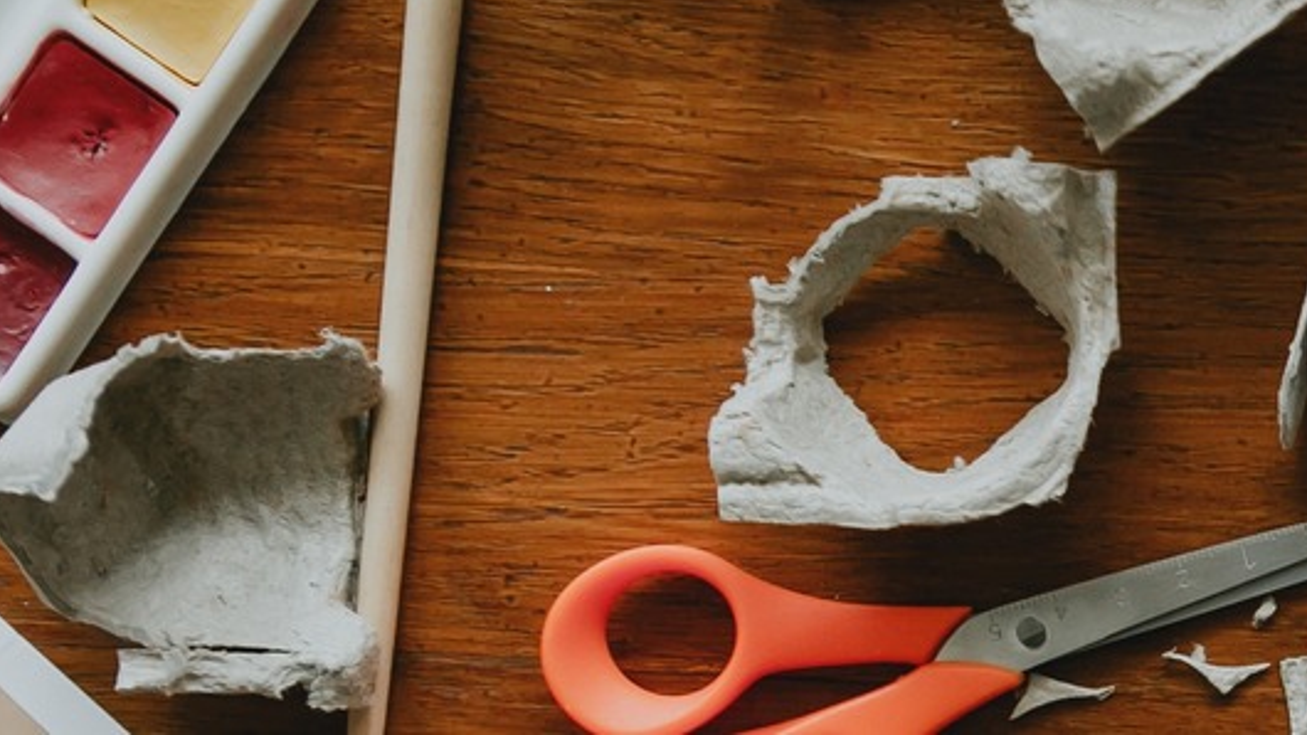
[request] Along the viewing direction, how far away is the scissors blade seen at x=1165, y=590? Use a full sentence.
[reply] Measured from the camera, the scissors blade seen at x=1165, y=590 is 0.47 meters away.
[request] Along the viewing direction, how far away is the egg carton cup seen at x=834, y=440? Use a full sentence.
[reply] Measured from the camera, the egg carton cup seen at x=834, y=440 is 0.47 meters away.
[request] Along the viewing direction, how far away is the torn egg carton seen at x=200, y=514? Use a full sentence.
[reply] Measured from the camera, the torn egg carton seen at x=200, y=514 is 0.48 meters away.
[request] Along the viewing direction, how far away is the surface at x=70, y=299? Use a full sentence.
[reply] Measured from the camera, the surface at x=70, y=299 is 0.48 meters away.
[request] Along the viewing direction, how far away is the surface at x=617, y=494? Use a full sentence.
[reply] Measured from the camera, the surface at x=617, y=494 is 0.48 meters away.
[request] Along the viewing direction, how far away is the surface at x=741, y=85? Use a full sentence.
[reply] Measured from the camera, the surface at x=741, y=85 is 0.49 meters away.
